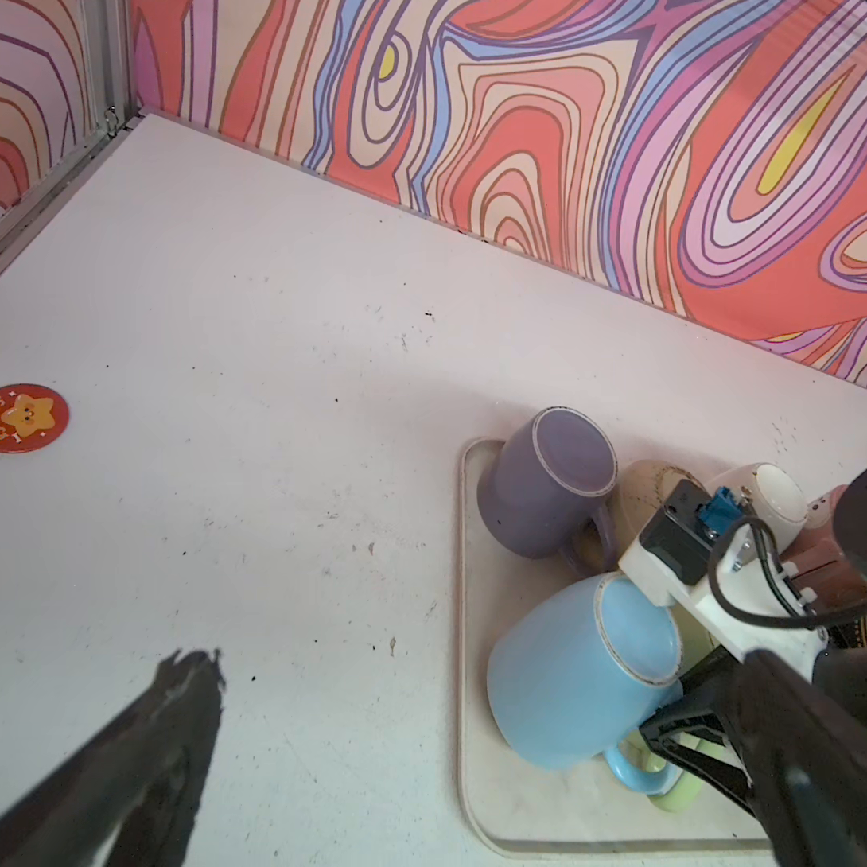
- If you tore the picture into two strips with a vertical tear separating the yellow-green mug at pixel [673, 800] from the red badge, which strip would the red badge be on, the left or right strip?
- Left
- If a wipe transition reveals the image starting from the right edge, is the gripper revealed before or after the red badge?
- Before
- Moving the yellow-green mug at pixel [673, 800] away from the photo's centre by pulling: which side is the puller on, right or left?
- Right
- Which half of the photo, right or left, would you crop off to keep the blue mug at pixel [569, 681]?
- Left
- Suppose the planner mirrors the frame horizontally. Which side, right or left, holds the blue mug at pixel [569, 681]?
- Left
